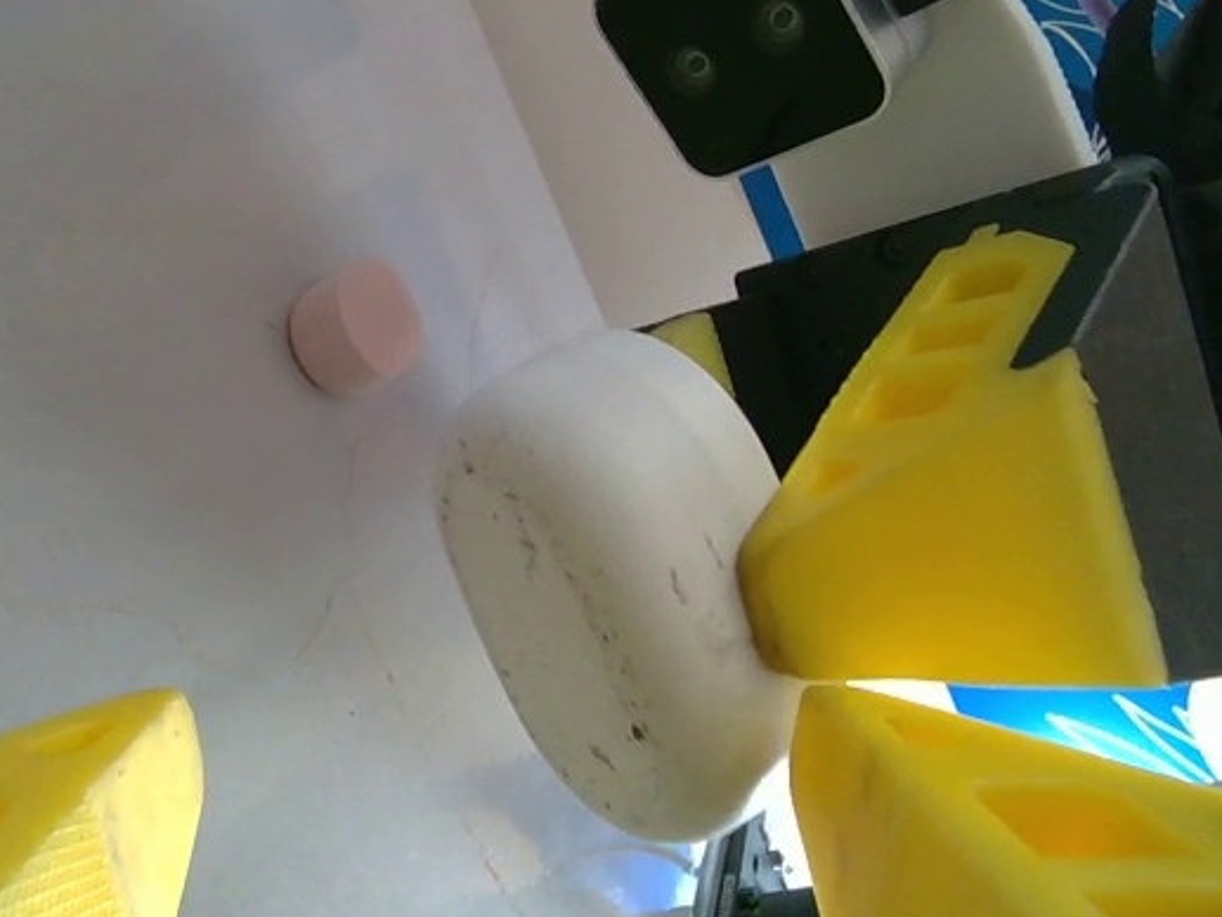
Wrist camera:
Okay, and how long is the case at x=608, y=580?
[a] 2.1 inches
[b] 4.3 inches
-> [a] 2.1 inches
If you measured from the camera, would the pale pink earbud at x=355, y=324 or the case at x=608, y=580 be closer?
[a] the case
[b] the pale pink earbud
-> [a] the case
